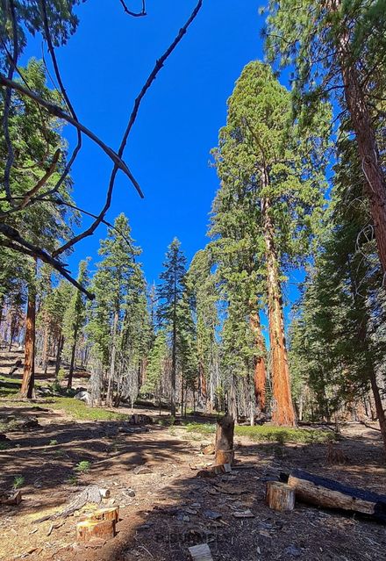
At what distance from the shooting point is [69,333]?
112 feet

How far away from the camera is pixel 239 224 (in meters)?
13.8

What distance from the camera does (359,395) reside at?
8.81 m

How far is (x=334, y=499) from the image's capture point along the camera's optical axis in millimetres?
4020

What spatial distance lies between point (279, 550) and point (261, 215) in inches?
448

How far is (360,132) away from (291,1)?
274 cm

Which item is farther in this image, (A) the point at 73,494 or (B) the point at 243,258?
(B) the point at 243,258

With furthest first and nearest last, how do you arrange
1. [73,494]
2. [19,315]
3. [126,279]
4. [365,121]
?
[19,315] → [126,279] → [365,121] → [73,494]

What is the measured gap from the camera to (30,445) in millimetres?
7953

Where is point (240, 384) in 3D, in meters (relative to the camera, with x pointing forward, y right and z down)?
(34.78, 5.31, 11.58)

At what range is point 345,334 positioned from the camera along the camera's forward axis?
28.8ft

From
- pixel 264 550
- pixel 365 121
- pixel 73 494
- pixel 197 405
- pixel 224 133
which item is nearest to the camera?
pixel 264 550

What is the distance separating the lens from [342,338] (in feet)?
30.3

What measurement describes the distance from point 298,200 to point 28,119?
938 cm

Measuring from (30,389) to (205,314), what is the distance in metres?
15.1

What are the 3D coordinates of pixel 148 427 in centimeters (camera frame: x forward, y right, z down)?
(1380, -195, 645)

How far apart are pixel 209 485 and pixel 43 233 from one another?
919cm

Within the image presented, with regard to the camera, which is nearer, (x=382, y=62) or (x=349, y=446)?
(x=382, y=62)

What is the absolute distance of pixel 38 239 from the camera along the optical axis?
29.4 ft

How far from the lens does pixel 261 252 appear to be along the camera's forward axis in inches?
483

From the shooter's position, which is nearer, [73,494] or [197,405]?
[73,494]

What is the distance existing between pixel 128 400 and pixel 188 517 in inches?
1295

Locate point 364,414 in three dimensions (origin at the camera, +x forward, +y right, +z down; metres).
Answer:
(30.23, 16.54, 12.95)
